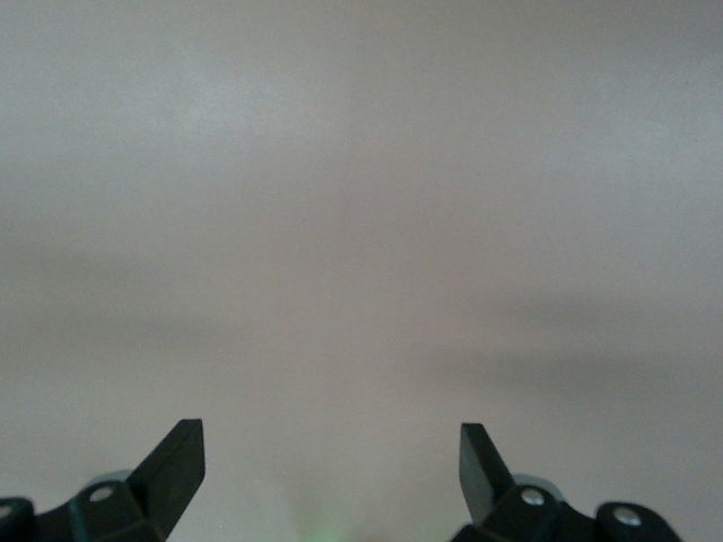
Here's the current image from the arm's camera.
the spot at pixel (141, 451) depth from viewpoint (centimetres) = 64
the spot at pixel (630, 173) distance from lens (centimetres) = 51
range the spot at pixel (288, 53) to the spot at pixel (630, 173) (centimetres) = 43
nearer of the spot at pixel (542, 103) and the spot at pixel (173, 303) = spot at pixel (542, 103)
distance from camera to the spot at pixel (376, 141) (centimetres) = 52
